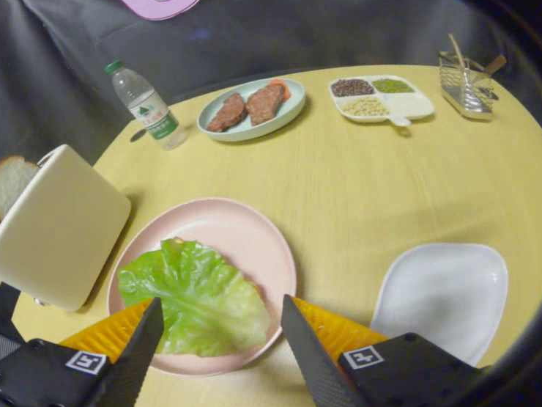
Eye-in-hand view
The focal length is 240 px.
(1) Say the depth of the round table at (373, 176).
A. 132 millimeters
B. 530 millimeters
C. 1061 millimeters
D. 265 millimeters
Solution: D
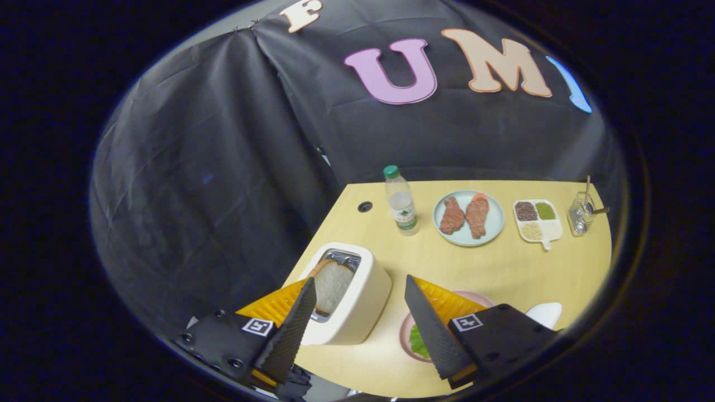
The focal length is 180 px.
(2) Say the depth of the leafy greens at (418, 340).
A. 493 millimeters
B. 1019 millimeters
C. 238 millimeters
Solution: C
